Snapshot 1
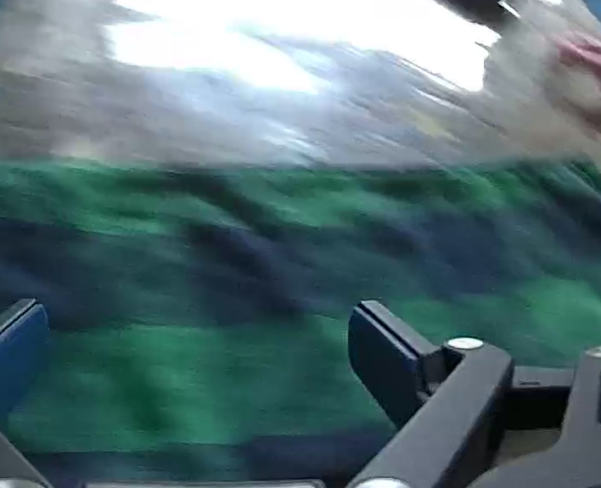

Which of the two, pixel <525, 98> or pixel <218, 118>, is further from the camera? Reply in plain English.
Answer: Seen from the camera, of pixel <525, 98> and pixel <218, 118> the further one is pixel <525, 98>.
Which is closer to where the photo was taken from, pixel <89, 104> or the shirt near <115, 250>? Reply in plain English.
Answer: For pixel <89, 104> versus the shirt near <115, 250>, closer to the camera is the shirt near <115, 250>.
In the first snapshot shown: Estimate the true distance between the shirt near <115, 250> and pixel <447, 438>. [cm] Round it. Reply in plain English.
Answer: From the shirt near <115, 250> to pixel <447, 438> it is 16 centimeters.
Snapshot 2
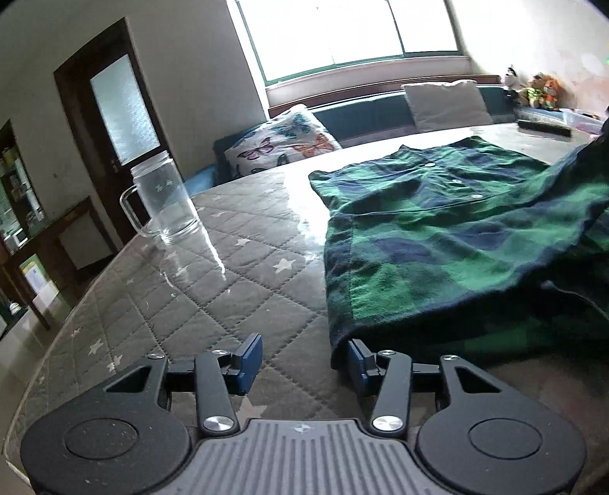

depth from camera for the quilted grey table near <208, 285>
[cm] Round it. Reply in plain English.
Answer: By my estimate, the quilted grey table near <208, 285> is 30 centimeters from the camera.
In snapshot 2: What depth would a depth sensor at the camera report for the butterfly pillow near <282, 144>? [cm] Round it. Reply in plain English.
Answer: The distance from the camera to the butterfly pillow near <282, 144> is 167 centimeters.
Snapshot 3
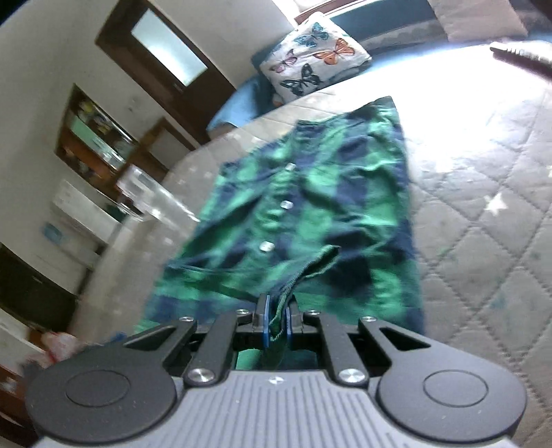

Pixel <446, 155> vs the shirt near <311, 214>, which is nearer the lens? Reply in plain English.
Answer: Between pixel <446, 155> and the shirt near <311, 214>, the lens is nearest to pixel <446, 155>.
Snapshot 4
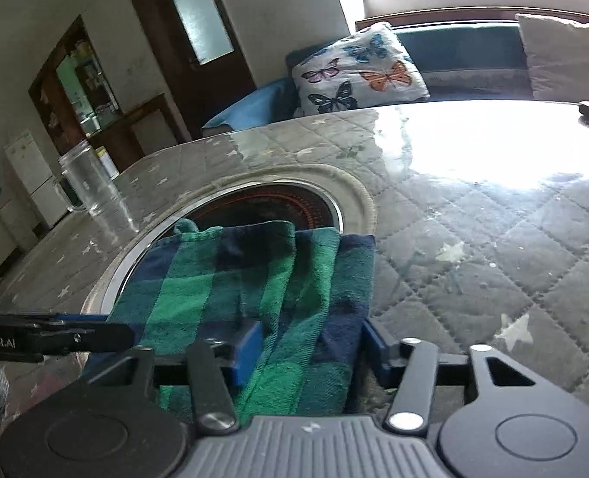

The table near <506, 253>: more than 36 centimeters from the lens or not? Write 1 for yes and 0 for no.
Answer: 0
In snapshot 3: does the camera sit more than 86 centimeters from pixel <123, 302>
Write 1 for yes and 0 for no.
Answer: 0
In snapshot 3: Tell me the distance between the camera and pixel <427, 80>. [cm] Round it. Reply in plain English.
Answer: The distance from the camera to pixel <427, 80> is 30 centimeters.
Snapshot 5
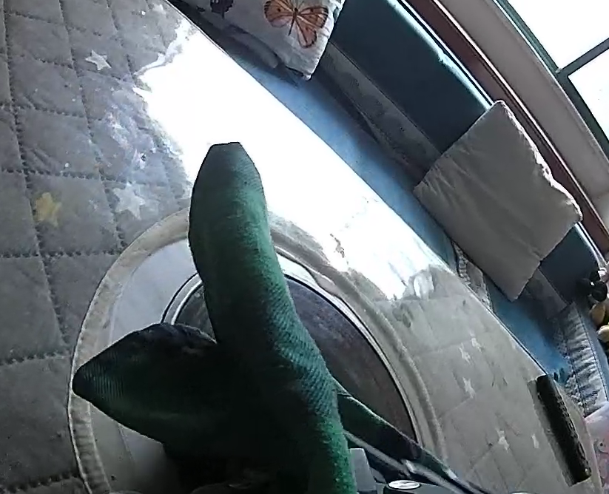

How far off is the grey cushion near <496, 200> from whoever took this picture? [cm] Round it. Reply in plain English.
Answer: In this image, the depth of the grey cushion near <496, 200> is roughly 192 centimeters.
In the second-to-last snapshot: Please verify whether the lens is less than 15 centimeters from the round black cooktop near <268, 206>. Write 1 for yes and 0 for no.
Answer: 0
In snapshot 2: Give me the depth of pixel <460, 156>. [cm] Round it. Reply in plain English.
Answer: Pixel <460, 156> sits 44 centimeters from the camera.
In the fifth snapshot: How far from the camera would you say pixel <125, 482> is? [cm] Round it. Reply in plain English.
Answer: Pixel <125, 482> is at a depth of 23 centimeters.
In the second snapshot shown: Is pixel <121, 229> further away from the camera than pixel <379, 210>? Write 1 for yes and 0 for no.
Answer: 1
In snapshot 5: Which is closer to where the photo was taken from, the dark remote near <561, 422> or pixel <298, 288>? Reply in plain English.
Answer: Looking at the dark remote near <561, 422> and pixel <298, 288>, what sits nearer the lens is pixel <298, 288>.
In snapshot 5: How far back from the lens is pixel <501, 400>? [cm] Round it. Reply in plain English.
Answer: The depth of pixel <501, 400> is 60 centimeters.
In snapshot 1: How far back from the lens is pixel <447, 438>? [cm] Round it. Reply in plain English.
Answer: The camera sees pixel <447, 438> at a depth of 7 centimeters.
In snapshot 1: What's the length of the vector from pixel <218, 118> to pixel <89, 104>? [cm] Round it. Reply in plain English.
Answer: The direct distance between pixel <218, 118> and pixel <89, 104> works out to 6 centimeters.
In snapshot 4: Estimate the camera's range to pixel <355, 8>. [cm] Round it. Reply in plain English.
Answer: Pixel <355, 8> is at a depth of 175 centimeters.
